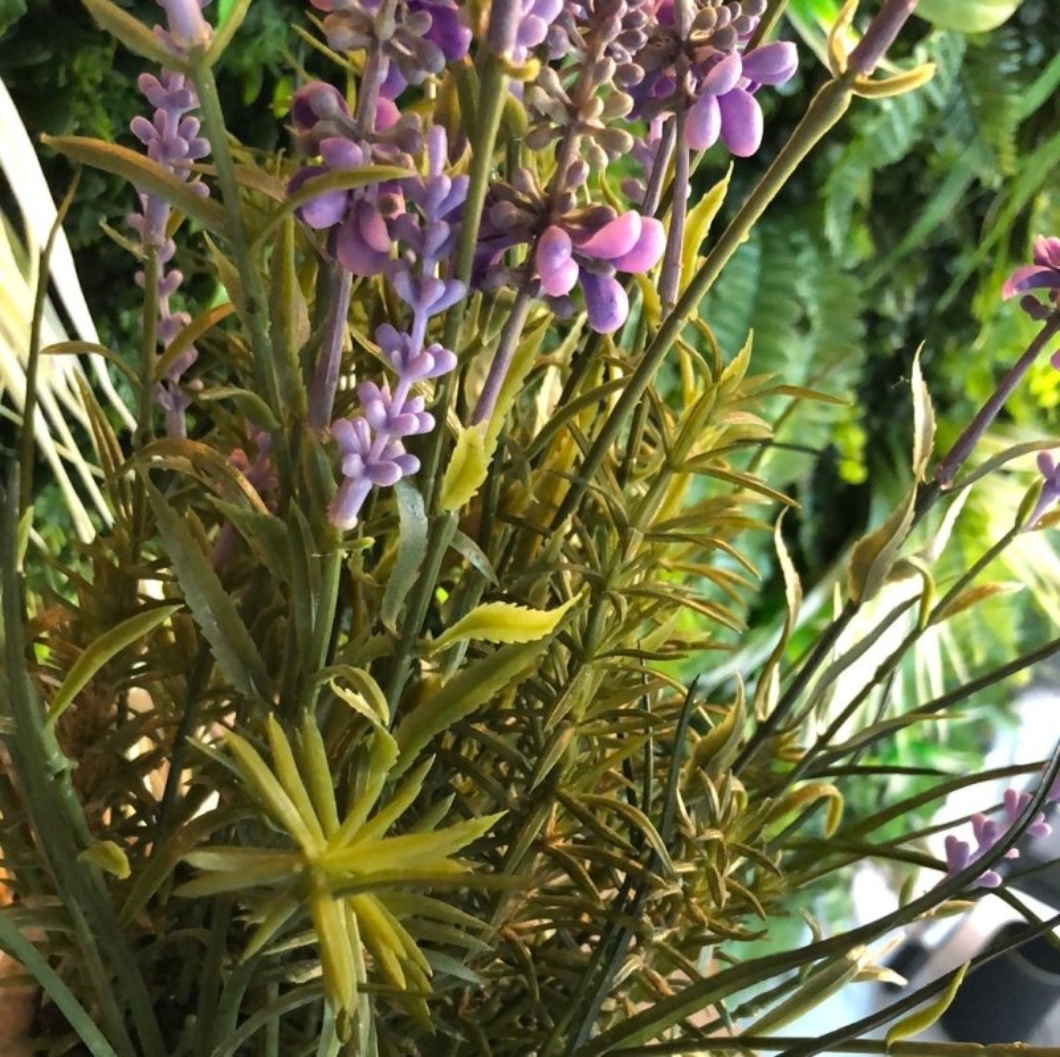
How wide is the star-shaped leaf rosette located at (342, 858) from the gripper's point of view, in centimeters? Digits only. 6.5
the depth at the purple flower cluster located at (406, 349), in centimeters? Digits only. 29.0
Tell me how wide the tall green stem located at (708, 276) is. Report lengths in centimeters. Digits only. 0.3
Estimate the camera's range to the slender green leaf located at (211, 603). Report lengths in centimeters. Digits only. 32.7
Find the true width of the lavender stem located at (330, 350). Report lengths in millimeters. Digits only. 4
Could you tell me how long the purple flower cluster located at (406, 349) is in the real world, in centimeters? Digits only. 7.7
